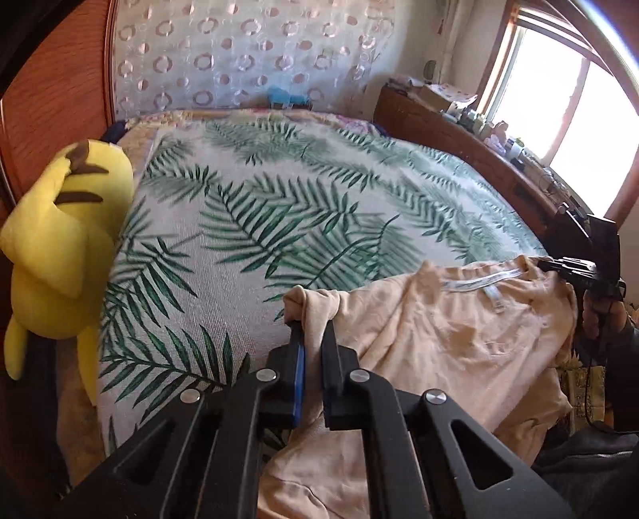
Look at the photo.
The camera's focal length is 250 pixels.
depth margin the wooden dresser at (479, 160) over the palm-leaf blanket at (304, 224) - 95.6 centimeters
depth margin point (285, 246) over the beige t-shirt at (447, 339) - 3.7 centimeters
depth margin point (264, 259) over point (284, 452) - 8.4 centimeters
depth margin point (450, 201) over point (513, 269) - 8.3 centimeters
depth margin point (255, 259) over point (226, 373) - 5.4 centimeters
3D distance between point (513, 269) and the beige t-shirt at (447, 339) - 18.3 centimeters
